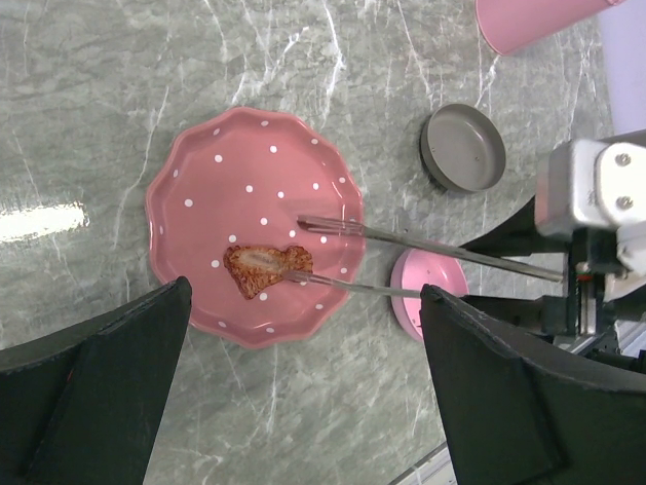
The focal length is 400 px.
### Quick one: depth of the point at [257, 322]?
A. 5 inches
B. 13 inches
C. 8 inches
B.

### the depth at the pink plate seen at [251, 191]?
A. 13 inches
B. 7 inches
A.

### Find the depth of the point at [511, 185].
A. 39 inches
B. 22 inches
B.

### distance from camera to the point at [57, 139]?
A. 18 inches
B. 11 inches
B.

